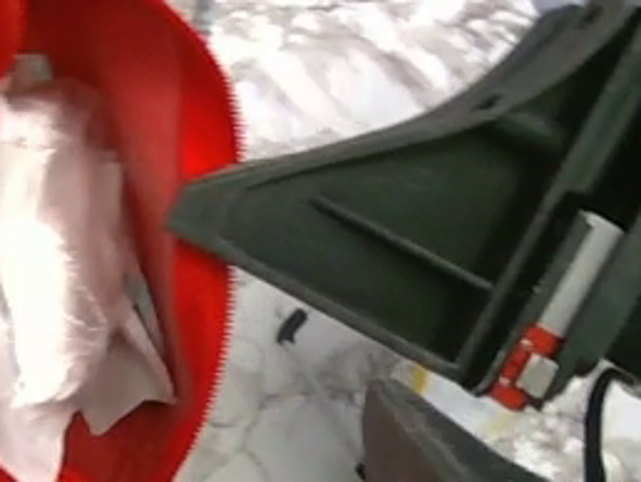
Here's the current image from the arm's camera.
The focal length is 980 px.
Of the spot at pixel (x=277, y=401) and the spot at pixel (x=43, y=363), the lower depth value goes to the spot at pixel (x=43, y=363).
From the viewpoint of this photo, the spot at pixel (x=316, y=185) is 242 millimeters away.
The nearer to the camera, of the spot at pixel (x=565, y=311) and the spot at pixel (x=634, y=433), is the spot at pixel (x=565, y=311).
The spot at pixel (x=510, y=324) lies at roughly 239 millimeters from the camera.
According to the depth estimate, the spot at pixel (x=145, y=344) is 248 millimeters from the camera.
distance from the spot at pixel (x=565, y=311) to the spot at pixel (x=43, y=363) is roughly 121 millimeters
